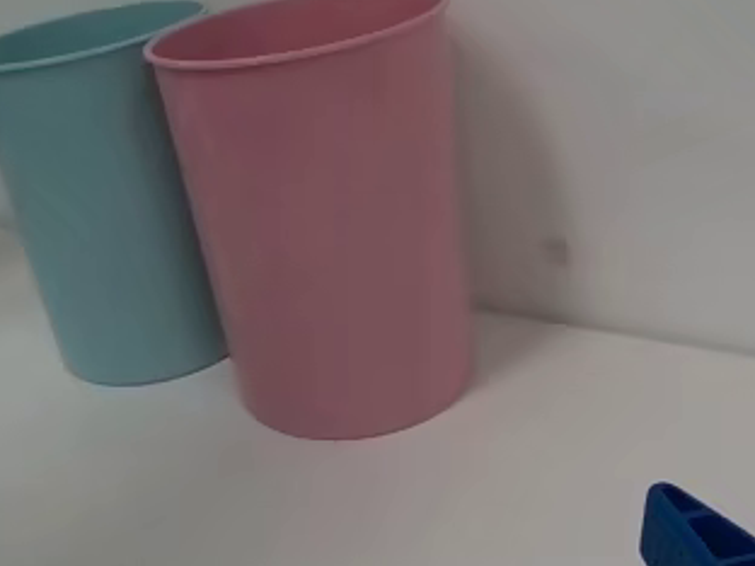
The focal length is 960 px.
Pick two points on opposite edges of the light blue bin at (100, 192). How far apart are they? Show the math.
Physical size: about 26.9 cm
Opposite edges: (80, 12), (102, 384)
Size in pixels = sqrt((102 - 80)^2 + (384 - 12)^2) = 373 px
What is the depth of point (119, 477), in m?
0.54
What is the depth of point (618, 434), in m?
0.49
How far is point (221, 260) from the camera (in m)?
0.52
